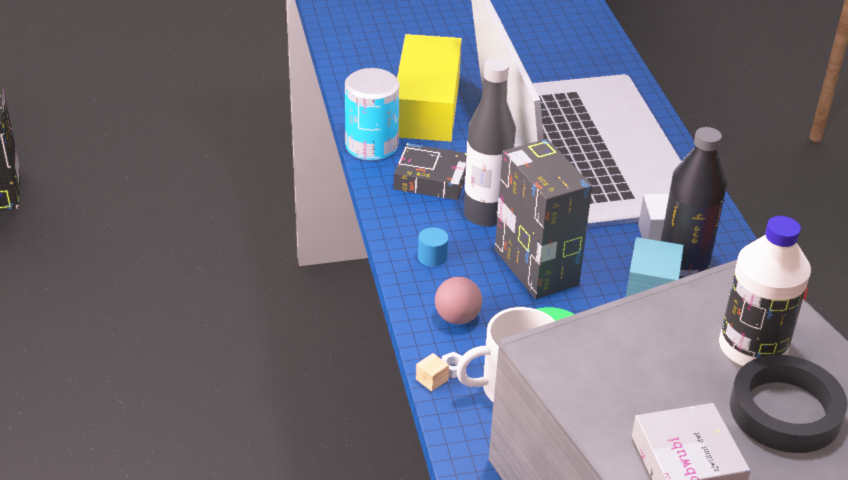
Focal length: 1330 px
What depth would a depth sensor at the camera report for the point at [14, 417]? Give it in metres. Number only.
2.32
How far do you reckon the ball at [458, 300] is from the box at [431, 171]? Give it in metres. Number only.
0.28
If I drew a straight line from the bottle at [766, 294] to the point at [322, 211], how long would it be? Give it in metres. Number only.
1.43
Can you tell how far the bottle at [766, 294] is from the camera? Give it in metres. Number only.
1.25
